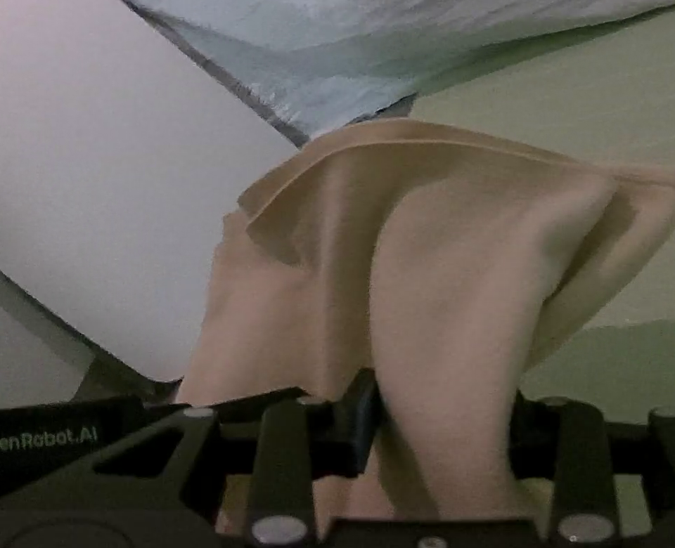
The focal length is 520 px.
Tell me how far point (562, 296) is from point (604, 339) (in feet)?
0.49

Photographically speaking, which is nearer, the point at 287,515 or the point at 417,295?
the point at 287,515

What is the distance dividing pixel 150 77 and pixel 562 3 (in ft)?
1.67

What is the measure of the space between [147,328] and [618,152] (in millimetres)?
585

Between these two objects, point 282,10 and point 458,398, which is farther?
point 282,10

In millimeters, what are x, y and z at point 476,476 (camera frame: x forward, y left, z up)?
(94, -25, -40)

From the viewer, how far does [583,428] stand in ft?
0.26

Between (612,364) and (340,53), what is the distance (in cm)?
46.3

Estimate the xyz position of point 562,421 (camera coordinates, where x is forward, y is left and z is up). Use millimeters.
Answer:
(84, -39, -27)

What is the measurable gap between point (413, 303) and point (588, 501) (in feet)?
0.24

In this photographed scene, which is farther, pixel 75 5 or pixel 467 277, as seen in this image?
pixel 75 5

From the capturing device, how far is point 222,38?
0.61 m

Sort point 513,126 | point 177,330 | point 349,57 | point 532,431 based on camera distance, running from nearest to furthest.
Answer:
point 532,431 → point 513,126 → point 349,57 → point 177,330

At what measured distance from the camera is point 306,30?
1.811 ft

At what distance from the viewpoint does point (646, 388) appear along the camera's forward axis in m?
0.21

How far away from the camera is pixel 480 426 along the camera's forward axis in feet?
0.32

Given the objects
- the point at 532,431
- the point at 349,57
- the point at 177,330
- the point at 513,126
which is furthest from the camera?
the point at 177,330

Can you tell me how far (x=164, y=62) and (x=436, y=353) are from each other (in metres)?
0.65

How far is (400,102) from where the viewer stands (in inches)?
24.11

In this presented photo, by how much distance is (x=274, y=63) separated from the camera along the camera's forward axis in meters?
0.61

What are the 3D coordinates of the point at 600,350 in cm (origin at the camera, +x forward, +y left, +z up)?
(23.8, -13.0, -4.0)

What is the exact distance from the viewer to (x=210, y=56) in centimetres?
64.3

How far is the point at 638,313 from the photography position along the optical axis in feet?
0.76
